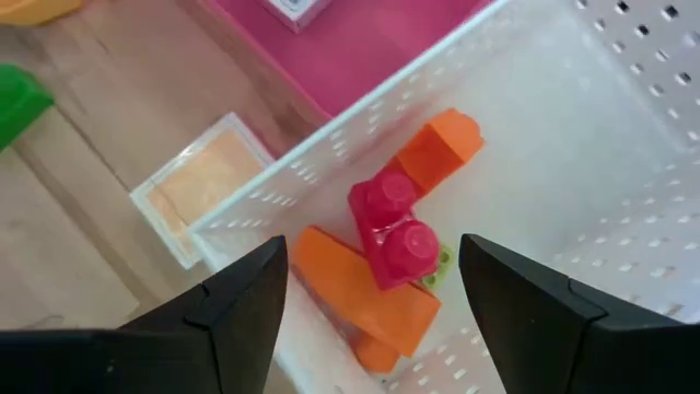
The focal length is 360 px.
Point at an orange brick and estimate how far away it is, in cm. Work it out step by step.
Pixel: (392, 313)
Opposite edges: (343, 317), (370, 270)
Apparent size = sqrt((370 - 343)^2 + (317 - 270)^2) = 54 px
Actual size: about 3.4 cm
Distance from the camera = focal length * actual size / apparent size = 360 * 3.4 / 54 = 22.7 cm
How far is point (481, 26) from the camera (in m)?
0.15
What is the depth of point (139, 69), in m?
0.26
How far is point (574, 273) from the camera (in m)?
0.21
